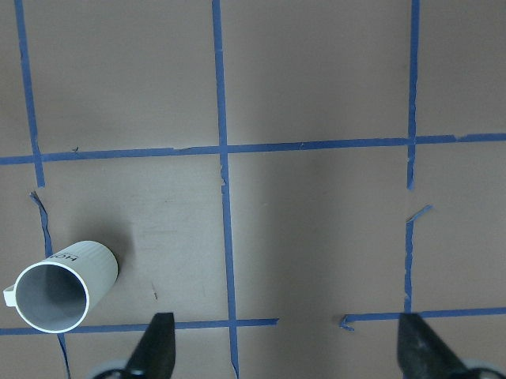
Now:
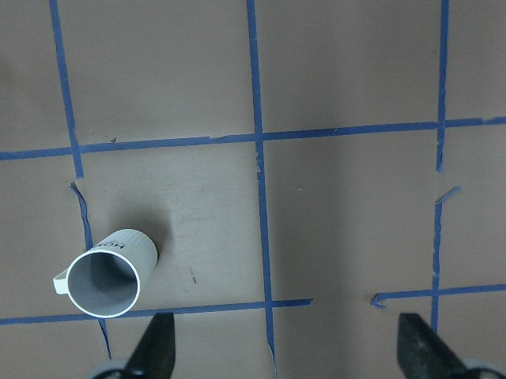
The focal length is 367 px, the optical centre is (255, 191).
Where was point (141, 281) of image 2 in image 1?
[93, 295]
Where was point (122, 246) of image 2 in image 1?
[74, 259]
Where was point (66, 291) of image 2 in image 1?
[14, 304]
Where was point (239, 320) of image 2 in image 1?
[202, 339]
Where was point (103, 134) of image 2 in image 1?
[65, 143]
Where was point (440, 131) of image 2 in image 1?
[411, 147]
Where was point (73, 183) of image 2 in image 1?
[34, 192]
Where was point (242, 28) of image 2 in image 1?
[207, 40]
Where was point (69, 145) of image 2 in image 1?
[31, 153]
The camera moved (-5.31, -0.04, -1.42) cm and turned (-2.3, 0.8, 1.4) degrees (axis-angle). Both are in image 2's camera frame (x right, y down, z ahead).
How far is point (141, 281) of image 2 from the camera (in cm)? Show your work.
In image 1: (93, 295)
Lens distortion: small
Without the rotation = (93, 295) rotated by (2.3, -0.8, -1.4) degrees = (91, 284)
Parallax in x = 91 - 141 = -50 px
Pixels from centre = 91 - 255 = -164 px
Depth = (focal length * move right - pixels from centre * move ahead) / parallax = (367 * (-5.31) - (-164) * (-1.42)) / (-50) = (-1948.77 - 232.88) / (-50) = -2181.65 / (-50) = 43.6 cm
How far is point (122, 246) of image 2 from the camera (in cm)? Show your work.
In image 1: (74, 259)
Lens distortion: small
Without the rotation = (74, 259) rotated by (2.3, -0.8, -1.4) degrees = (70, 249)
Parallax in x = 70 - 122 = -52 px
Pixels from centre = 70 - 255 = -185 px
Depth = (focal length * move right - pixels from centre * move ahead) / parallax = (367 * (-5.31) - (-185) * (-1.42)) / (-52) = (-1948.77 - 262.7) / (-52) = -2211.47 / (-52) = 42.5 cm
